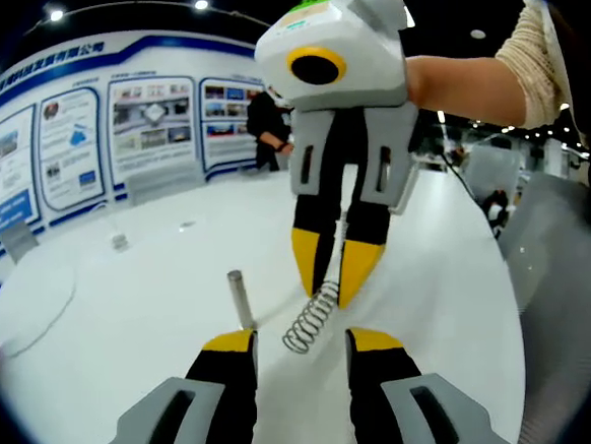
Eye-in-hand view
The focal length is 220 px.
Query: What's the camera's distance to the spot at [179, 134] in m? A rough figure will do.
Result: 1.8 metres
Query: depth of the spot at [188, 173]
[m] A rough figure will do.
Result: 1.0 metres
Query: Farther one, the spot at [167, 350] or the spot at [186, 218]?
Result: the spot at [186, 218]
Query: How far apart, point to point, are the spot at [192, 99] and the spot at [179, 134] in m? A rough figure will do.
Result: 0.4 metres
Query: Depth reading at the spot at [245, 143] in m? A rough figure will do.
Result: 2.5 metres
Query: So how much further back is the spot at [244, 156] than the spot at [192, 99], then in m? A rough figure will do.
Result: 0.7 metres
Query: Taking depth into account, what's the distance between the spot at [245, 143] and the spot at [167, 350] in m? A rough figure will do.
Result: 2.6 metres
